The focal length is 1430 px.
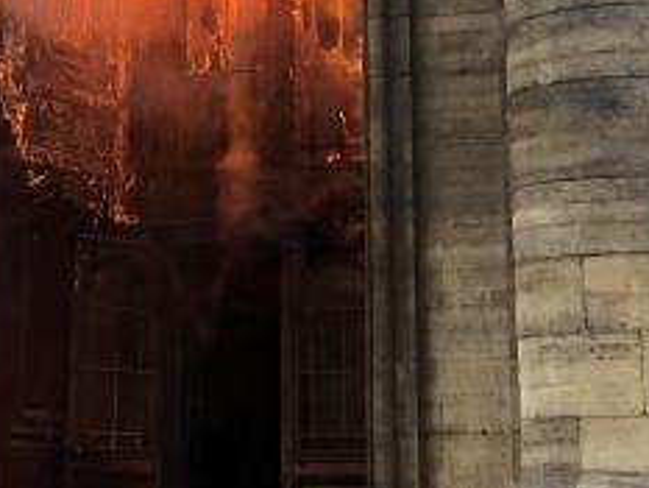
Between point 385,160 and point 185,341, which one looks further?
point 185,341

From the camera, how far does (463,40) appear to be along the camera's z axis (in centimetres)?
936

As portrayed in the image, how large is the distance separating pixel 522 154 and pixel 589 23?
0.78m

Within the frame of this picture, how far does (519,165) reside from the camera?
7.95 metres

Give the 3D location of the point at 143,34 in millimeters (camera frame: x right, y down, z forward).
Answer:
(-1801, -2078, 14122)

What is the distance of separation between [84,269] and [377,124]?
3.74 meters

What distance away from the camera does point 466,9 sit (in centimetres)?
941

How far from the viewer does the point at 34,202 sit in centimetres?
1151

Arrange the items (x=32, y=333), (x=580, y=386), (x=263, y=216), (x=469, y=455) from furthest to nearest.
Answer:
(x=263, y=216), (x=32, y=333), (x=469, y=455), (x=580, y=386)

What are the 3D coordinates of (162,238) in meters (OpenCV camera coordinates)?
(-1.55, -0.05, 13.66)

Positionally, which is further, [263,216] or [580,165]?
[263,216]

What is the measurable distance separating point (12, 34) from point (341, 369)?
12.7 ft

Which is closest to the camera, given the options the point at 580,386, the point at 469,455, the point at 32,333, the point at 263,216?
the point at 580,386

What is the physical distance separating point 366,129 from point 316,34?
5107 millimetres

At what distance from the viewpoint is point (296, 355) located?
12.1 m

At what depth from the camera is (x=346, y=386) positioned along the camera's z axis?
1199cm

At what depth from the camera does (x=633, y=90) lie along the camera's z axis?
25.2ft

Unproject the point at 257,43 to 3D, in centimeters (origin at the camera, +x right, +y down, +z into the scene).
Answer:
(-69, -205, 1457)

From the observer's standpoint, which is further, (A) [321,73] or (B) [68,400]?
(A) [321,73]

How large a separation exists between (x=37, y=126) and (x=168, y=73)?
2795mm

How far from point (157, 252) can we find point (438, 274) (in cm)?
458

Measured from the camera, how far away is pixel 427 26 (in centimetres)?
945

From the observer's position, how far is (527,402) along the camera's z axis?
769cm
